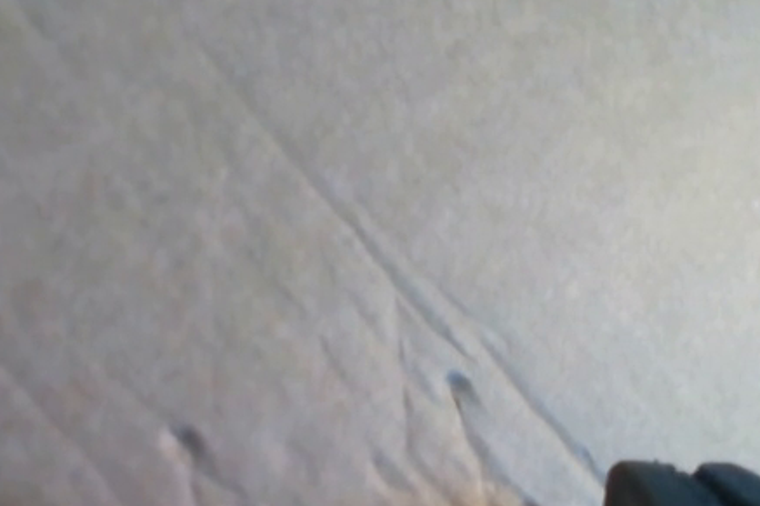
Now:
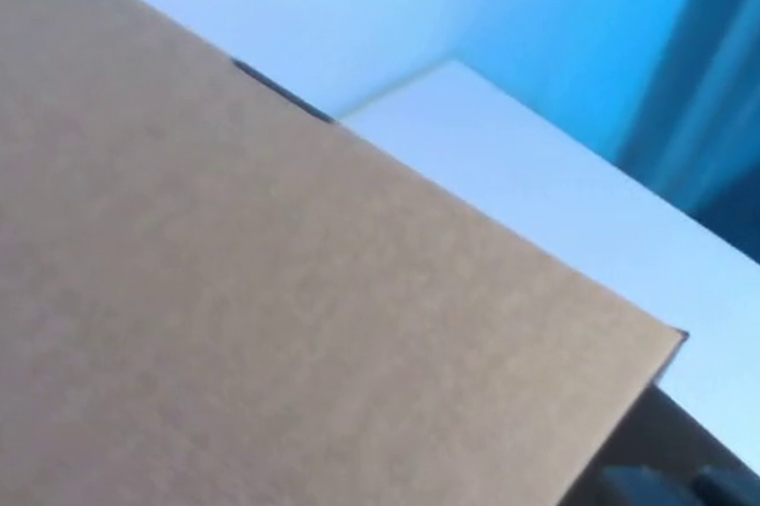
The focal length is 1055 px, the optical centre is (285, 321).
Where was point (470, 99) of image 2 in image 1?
out of view
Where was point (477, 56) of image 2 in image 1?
out of view
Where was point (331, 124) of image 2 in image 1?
out of view
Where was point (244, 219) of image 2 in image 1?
out of view
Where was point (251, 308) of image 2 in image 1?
out of view
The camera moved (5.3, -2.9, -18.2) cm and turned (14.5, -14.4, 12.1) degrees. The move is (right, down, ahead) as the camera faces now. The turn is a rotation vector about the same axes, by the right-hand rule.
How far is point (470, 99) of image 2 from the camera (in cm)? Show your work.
Same point in image 1: out of view, so can't triangulate
Depth ≈ 84.4 cm
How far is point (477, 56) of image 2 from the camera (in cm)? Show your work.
Same point in image 1: out of view, so can't triangulate
Depth ≈ 87.9 cm
